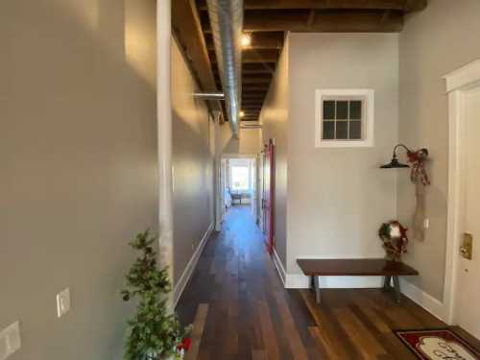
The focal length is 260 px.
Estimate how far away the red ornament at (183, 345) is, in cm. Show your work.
Edge pixels: (177, 345), (191, 345)
Physical size ≈ 9.3 cm
Apparent size = 191 - 177 = 14 px
Distance = focal length * physical size / apparent size = 260 * 9.3 / 14 = 172.7 cm
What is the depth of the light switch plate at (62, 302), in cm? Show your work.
Edge pixels: (68, 288), (58, 317)
Physical size ≈ 15.3 cm
Apparent size = sqrt((68 - 58)^2 + (317 - 288)^2) = 31 px
Distance = focal length * physical size / apparent size = 260 * 15.3 / 31 = 128.3 cm
